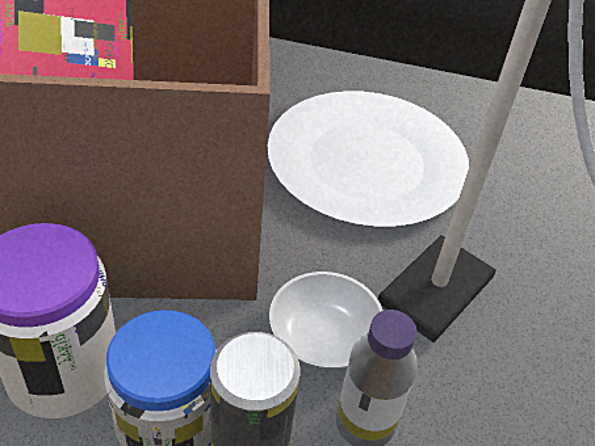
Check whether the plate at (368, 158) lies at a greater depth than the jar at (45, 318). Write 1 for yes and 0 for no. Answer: 1
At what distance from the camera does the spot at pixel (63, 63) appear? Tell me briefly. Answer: Around 472 mm.
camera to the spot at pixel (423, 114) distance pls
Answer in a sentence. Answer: That's 797 mm.
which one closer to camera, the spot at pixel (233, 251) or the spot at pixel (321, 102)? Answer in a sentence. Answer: The spot at pixel (233, 251) is the nearer one.
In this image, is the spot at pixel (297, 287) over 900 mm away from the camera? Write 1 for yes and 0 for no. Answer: 0
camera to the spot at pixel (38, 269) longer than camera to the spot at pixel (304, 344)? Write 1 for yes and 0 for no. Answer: 0
